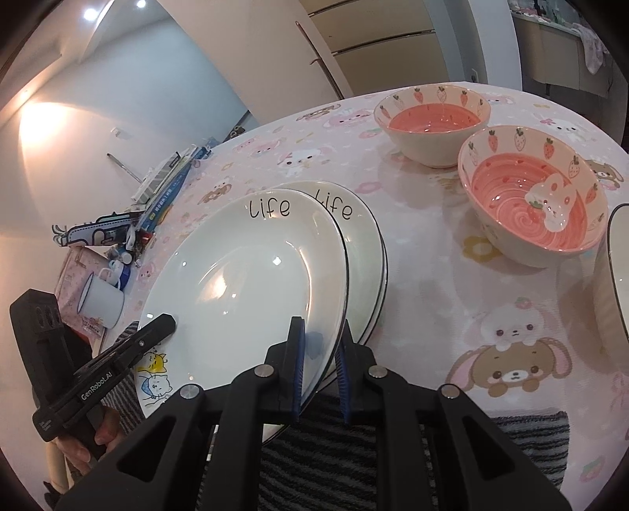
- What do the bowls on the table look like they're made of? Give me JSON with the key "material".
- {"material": "glazed ceramic"}
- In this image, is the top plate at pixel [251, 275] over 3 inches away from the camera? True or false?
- true
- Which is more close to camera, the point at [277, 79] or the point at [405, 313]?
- the point at [405, 313]
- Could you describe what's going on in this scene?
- Black gripper jaws are at a pair of white plates with dark rims, above a dark striped cloth on a table. The table has a pale pink covering printed with cartoon animals, and pink and white bowls with strawberry patterns sit on the far side. A hand holds another black gripper at the left, with a cluttered surface and a white wall behind it.
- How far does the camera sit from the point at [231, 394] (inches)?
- 2.5 inches
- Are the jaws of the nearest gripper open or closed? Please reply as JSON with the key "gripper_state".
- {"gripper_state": "open"}
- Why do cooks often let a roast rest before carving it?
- Resting helps the meat hold on to its juices, so less runs out when it is cut.
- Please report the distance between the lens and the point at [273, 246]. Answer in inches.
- 7.4 inches
